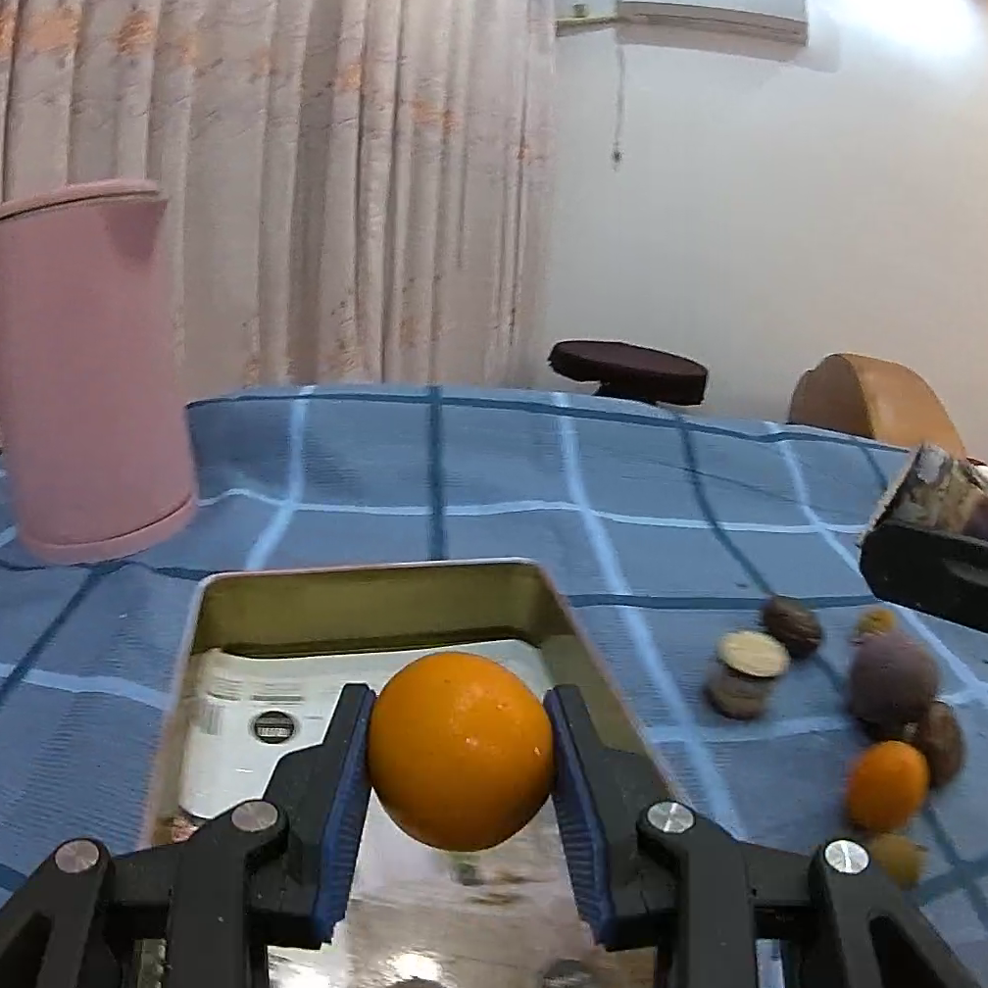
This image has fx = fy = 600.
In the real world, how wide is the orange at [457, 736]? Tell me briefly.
That'd be about 3.2 cm.
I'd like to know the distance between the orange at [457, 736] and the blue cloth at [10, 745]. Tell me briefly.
Just about 21.3 cm.
